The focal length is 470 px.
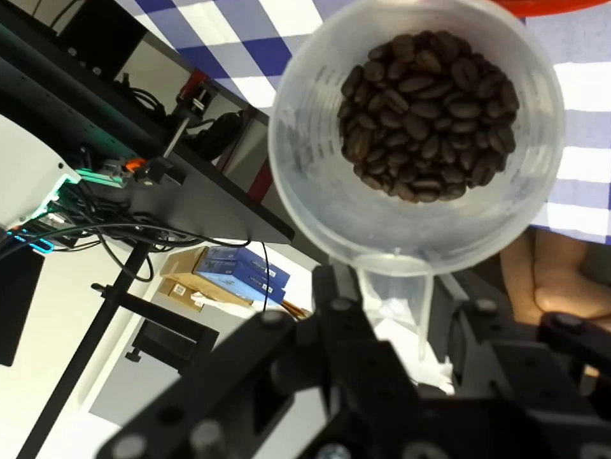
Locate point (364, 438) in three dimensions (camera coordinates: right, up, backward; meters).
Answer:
(0.010, -0.037, -0.083)

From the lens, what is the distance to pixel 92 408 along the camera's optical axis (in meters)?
1.495

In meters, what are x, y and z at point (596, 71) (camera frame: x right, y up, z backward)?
(0.171, 0.093, -0.280)

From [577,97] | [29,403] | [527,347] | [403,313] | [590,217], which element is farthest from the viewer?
[29,403]

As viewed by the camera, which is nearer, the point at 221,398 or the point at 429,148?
the point at 221,398

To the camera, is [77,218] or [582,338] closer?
[582,338]

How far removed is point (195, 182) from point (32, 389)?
1.314 metres

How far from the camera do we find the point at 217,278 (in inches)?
41.56

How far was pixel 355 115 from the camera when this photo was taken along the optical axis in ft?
0.622

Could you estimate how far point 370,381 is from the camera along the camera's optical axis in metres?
0.092

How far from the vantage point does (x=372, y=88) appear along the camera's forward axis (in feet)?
0.600

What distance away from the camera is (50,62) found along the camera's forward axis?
42.0 cm

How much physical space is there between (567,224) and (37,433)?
2.314 ft

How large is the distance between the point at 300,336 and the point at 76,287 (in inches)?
64.08

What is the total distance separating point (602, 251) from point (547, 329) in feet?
4.016

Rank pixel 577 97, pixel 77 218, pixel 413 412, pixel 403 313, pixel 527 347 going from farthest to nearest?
pixel 77 218 → pixel 577 97 → pixel 403 313 → pixel 527 347 → pixel 413 412

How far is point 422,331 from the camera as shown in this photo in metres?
0.151

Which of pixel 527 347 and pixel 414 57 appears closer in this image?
pixel 527 347

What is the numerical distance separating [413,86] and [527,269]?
107.7cm

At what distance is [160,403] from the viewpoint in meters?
0.091

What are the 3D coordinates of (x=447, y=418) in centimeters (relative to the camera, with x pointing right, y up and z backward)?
(2.7, -3.6, -8.9)

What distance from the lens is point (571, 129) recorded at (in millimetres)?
329

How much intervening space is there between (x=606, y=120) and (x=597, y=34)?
0.071 m
